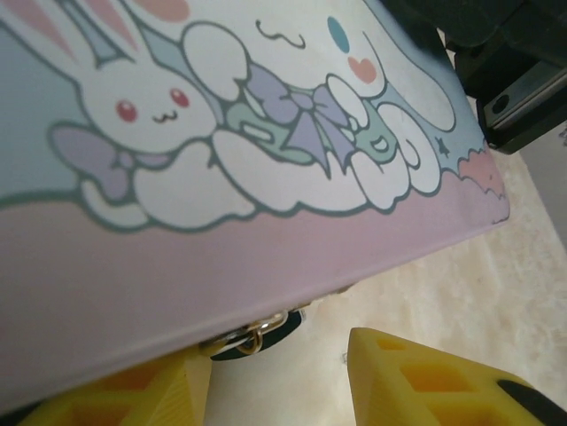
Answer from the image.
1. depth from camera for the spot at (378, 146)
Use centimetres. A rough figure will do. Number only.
7
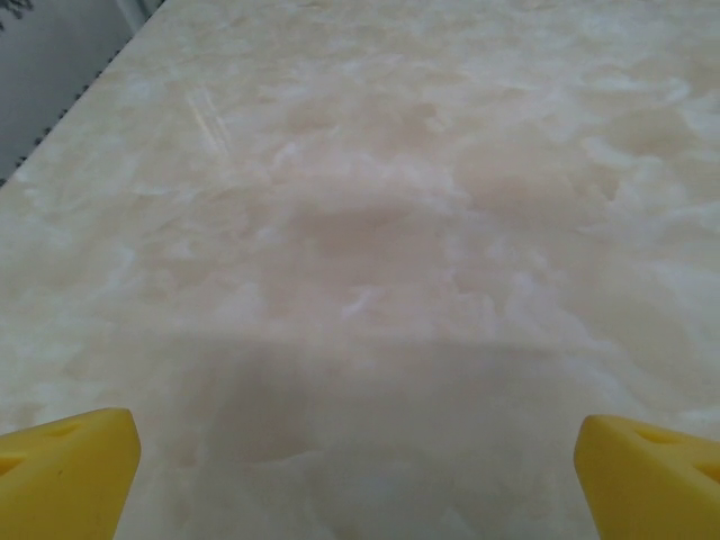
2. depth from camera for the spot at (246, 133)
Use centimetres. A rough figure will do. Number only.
26
